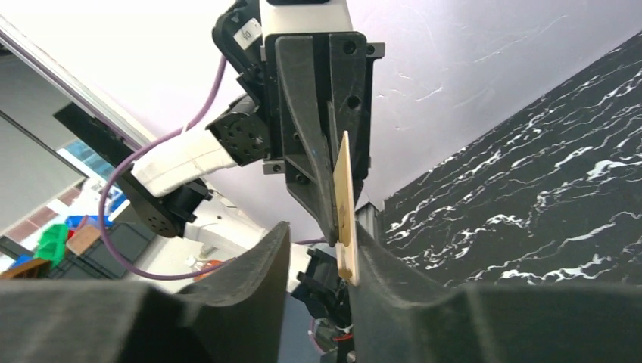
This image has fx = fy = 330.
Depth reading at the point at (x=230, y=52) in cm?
Roughly 28.3 centimetres.

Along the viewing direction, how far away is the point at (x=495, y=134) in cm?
Approximately 67.1 centimetres.

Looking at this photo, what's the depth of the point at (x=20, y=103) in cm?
The depth is 235.9 centimetres.

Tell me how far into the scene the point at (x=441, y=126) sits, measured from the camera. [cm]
The depth is 71.1 centimetres.

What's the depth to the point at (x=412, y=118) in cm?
About 70.9 centimetres from the camera.

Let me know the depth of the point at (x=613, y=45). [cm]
About 59.7 centimetres from the camera.

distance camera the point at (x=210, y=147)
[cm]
Its depth is about 36.5 centimetres.

